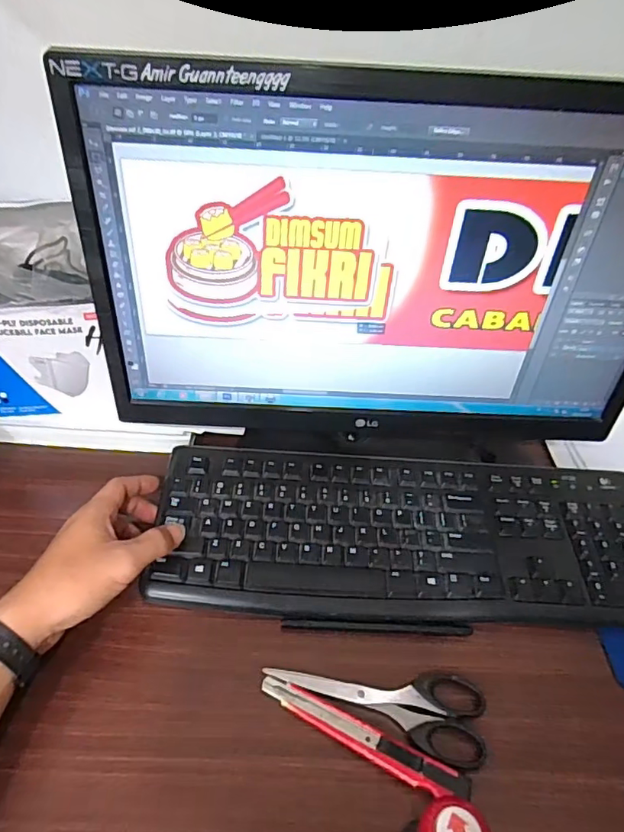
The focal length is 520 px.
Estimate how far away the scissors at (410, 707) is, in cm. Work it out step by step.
Edge pixels: (263, 667), (476, 771)
Physical size across the line of sight ≈ 16.7 cm
Size in pixels = √((476 - 263)² + (771 - 667)²) = 237 px
Depth = focal length · physical size / size in pixels = 520 · 16.7 / 237 = 36.6 cm
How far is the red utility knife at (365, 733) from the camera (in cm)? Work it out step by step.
Edge pixels: (261, 685), (469, 798)
Physical size across the line of sight ≈ 15.7 cm
Size in pixels = √((469 - 261)² + (798 - 685)²) = 237 px
Depth = focal length · physical size / size in pixels = 520 · 15.7 / 237 = 34.4 cm
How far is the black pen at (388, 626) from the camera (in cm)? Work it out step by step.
Edge pixels: (281, 625), (472, 630)
Physical size across the line of sight ≈ 14.9 cm
Size in pixels = √((472 - 281)² + (630 - 625)²) = 191 px
Depth = focal length · physical size / size in pixels = 520 · 14.9 / 191 = 40.6 cm
